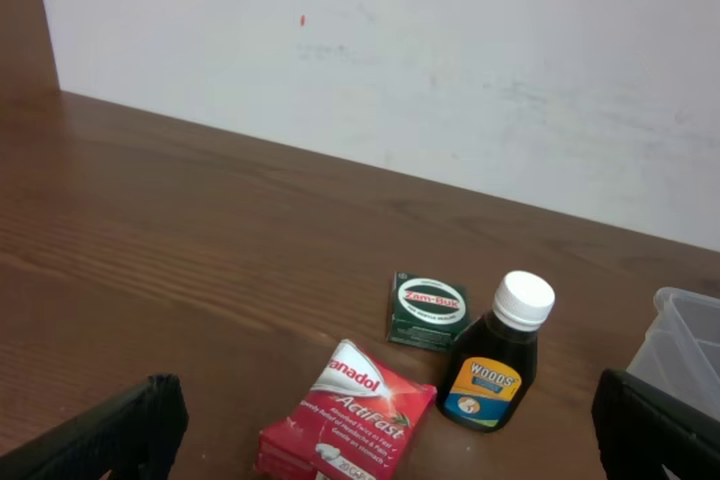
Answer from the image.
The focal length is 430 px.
Check: the small green box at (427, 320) lies to the left of the end effector? Return JSON. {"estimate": false}
Tell me the along-axis distance from the gripper's tips to the small green box. Use inches. Return JSON. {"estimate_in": 7.8}
From fingertips to the white cap, what's the distance? Use inches. Return JSON. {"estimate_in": 6.4}
